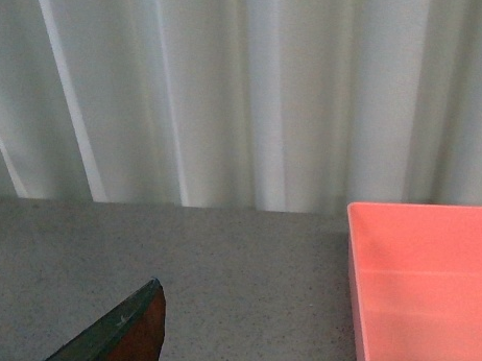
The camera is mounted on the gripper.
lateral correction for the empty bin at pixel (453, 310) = Right
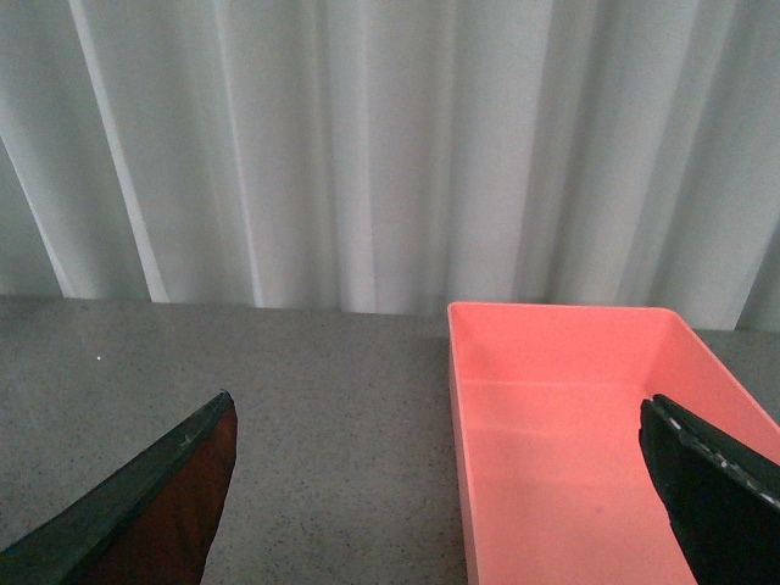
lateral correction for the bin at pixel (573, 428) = Right
